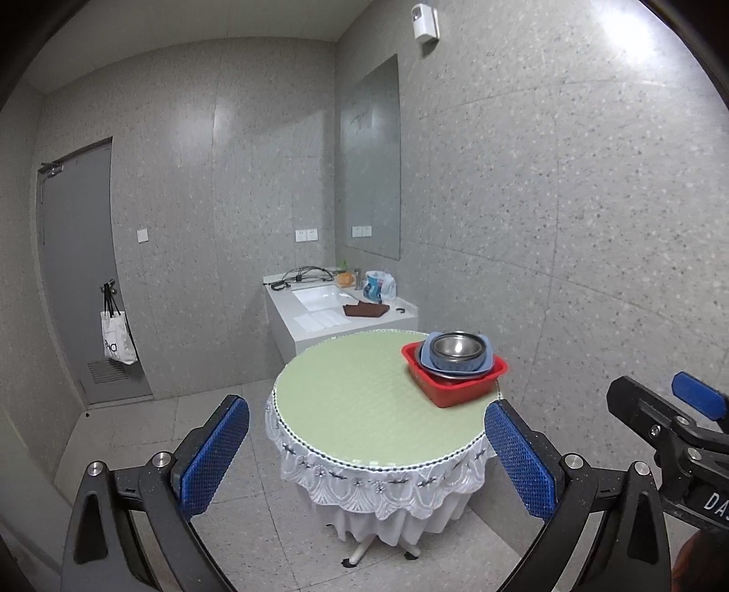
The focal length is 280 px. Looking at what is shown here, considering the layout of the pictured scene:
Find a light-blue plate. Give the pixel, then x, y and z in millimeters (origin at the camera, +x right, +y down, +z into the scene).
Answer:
[488,360], at (323, 119, 655)

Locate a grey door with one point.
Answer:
(78, 273)

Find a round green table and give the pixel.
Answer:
(360, 401)

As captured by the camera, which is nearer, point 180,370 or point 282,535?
point 282,535

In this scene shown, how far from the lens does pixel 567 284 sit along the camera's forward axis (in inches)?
29.48

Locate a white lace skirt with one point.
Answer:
(378, 483)

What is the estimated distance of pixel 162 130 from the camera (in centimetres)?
144.1

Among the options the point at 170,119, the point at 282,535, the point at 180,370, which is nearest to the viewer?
the point at 282,535

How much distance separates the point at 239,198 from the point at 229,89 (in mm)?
970

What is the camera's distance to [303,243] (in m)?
2.061

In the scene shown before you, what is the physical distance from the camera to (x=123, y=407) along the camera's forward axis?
1.806 meters

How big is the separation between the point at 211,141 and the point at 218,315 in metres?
1.361

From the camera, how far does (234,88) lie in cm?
151.9

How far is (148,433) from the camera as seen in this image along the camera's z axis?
1.601 meters

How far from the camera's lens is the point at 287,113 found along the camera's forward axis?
1.713 m

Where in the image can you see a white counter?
(357, 323)

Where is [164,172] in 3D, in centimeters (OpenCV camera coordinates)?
(-147.0, -105.8, 156.2)

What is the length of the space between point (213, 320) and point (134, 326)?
756 millimetres

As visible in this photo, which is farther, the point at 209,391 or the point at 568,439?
the point at 209,391

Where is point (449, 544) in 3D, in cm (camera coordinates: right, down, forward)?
(41.0, 105.9, 92.9)

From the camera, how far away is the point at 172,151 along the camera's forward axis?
60.36 inches

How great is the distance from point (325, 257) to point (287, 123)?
1.124 meters
